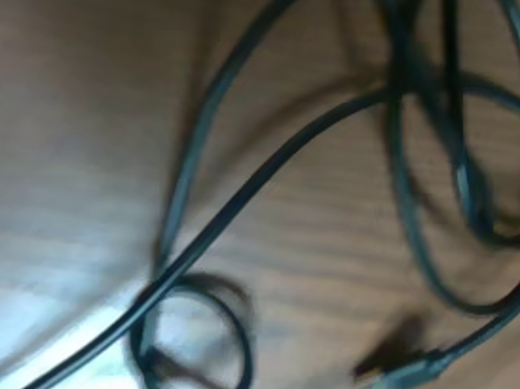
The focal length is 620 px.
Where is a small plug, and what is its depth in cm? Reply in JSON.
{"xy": [390, 378], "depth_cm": 22.9}
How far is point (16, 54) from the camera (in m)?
0.172
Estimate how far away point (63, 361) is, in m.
0.194
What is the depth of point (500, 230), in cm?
23.4
